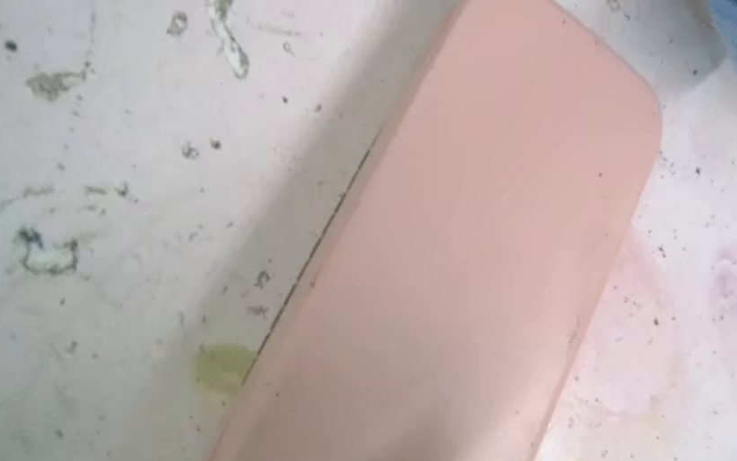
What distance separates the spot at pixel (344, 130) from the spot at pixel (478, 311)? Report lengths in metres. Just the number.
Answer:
0.062
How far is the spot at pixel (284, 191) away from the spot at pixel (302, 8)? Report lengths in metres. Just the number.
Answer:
0.048
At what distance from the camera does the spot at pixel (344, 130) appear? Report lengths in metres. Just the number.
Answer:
0.174
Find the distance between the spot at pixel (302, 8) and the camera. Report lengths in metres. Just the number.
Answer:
0.176
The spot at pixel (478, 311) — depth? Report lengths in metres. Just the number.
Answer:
0.144
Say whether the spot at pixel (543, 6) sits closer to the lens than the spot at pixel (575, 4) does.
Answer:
yes
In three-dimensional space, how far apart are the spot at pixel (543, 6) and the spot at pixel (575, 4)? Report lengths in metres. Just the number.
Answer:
0.046
